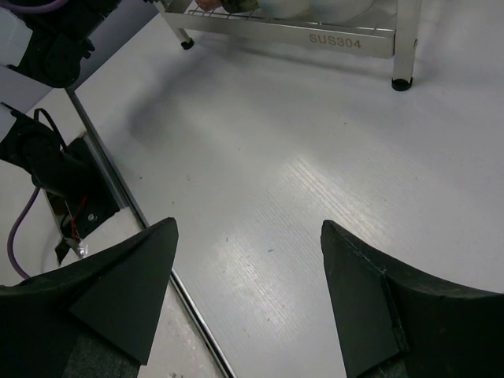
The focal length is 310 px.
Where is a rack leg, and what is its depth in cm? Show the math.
Pixel: (402, 63)
Endpoints: (395, 44), (415, 46)
Size in the image = sqrt((415 - 395)^2 + (46 - 44)^2) = 20 px
True size ≈ 2.0 cm
Depth = focal length * true size / size in the image = 310 * 2.0 / 20 = 31.0 cm
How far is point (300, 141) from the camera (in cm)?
39.5
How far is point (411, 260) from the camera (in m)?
0.30
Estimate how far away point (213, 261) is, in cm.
37.4
